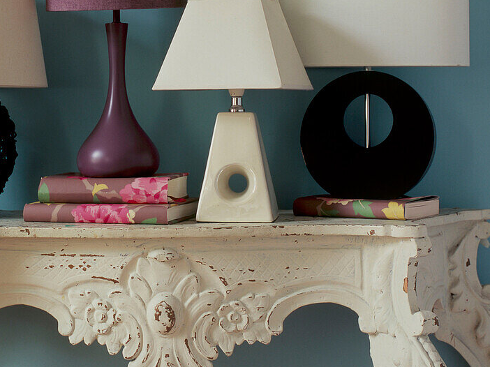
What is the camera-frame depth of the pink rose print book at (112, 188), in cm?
123.0
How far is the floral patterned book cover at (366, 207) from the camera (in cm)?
121.5
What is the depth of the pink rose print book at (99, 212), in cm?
120.0
